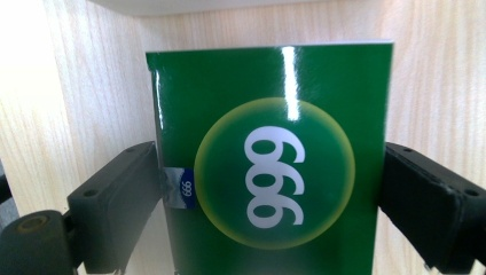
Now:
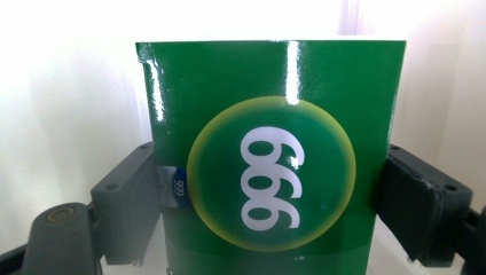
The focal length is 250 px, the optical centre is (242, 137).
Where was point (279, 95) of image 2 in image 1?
moved
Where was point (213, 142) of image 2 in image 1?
moved
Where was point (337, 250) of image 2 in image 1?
moved
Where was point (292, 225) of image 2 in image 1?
moved
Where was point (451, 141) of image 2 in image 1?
out of view
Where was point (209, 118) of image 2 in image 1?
moved
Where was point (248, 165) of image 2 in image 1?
moved
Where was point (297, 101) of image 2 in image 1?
moved
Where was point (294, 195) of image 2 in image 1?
moved
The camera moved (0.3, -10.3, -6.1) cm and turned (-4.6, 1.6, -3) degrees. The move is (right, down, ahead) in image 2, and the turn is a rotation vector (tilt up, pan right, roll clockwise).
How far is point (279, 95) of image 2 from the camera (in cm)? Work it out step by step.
Same point in image 1: it moved, so can't triangulate
Depth ≈ 6.9 cm
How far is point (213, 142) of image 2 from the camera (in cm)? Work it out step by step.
Same point in image 1: it moved, so can't triangulate
Depth ≈ 7.3 cm
